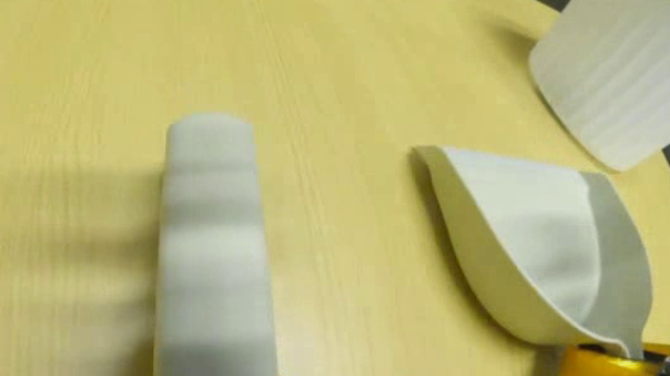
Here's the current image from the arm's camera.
| more remote of point 208,210 and point 490,351 | Point 490,351 |
| more remote of point 465,144 and point 302,252 | Point 465,144 |
| Euclidean distance point 117,169 to point 72,57 | 10.7 cm |
| 3D distance between point 23,72 and point 465,144 | 31.4 cm |
